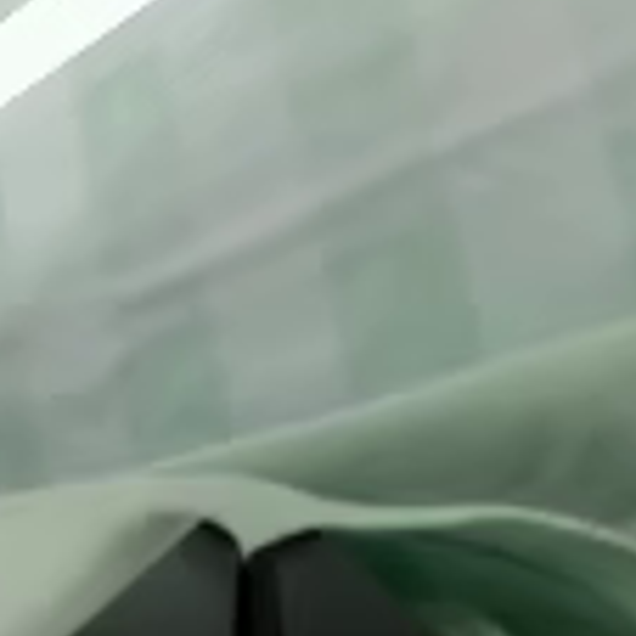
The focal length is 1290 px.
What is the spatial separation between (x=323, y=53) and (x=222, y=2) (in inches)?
1.56

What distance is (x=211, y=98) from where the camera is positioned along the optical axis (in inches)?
13.30

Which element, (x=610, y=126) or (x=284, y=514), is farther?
(x=610, y=126)

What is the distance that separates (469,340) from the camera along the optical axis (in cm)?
28.5

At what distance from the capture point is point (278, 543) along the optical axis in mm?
175

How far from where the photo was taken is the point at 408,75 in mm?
299

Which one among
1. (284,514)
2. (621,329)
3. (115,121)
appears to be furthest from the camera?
(115,121)

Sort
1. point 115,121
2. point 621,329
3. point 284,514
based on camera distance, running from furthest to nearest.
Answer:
point 115,121 > point 621,329 > point 284,514

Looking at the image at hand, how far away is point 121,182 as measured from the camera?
0.358 meters

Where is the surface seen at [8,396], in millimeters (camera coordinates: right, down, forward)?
(-93, 24, 383)

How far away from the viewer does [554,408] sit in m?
0.256

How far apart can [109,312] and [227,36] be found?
0.083m

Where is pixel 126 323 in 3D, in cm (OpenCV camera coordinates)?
(-5.3, 0.2, 35.3)

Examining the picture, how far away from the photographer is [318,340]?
0.311 m

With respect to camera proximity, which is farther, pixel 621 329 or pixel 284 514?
pixel 621 329

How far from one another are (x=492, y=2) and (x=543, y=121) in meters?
0.031

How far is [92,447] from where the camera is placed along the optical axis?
359mm

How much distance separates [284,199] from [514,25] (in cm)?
7.2

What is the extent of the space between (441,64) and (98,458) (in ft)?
0.478

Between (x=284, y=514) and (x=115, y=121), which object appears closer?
(x=284, y=514)

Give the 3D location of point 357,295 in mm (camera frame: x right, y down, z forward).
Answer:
(9, -5, 304)

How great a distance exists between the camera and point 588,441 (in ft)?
0.831
